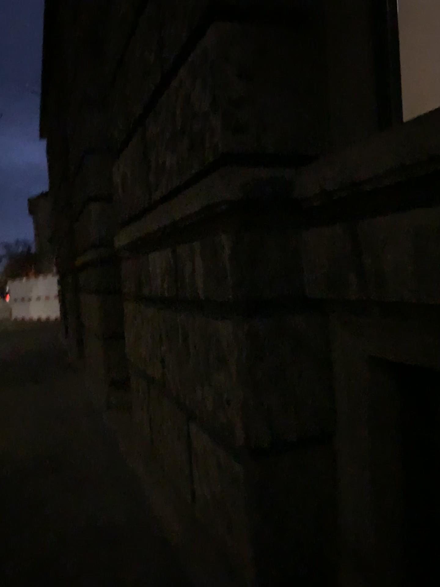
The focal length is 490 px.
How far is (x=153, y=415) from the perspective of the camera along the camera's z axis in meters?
2.96

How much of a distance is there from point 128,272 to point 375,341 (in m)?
2.32

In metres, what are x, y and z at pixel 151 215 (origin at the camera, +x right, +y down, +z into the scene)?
(-0.35, -0.37, 2.51)

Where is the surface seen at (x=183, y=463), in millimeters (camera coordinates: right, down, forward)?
(-176, 869, 2420)

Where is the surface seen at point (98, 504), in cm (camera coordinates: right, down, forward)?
(-75, 136, 307)

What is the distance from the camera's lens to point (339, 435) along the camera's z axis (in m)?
1.79

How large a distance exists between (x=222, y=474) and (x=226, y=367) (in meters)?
0.46

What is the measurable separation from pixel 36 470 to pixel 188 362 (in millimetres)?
2197

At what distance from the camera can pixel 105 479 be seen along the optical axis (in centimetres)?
346

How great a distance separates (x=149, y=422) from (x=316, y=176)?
2053mm

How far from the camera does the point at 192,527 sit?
2.42 meters

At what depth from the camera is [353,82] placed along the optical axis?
178cm

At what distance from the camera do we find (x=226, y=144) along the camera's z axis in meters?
1.68

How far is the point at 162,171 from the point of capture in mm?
2365

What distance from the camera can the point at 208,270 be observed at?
194 centimetres

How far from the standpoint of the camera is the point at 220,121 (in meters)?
1.66

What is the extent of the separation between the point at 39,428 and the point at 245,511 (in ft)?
11.6
